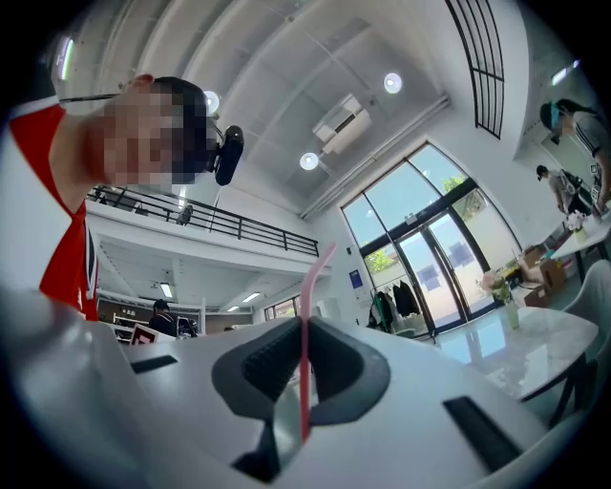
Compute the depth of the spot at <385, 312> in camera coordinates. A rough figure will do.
9 ft.
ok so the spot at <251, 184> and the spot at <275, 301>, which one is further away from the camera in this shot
The spot at <275, 301>.
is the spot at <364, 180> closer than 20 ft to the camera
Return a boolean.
True
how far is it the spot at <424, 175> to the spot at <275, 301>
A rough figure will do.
22 ft.
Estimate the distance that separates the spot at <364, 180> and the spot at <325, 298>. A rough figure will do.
12 ft.
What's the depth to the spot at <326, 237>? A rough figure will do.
15 ft.
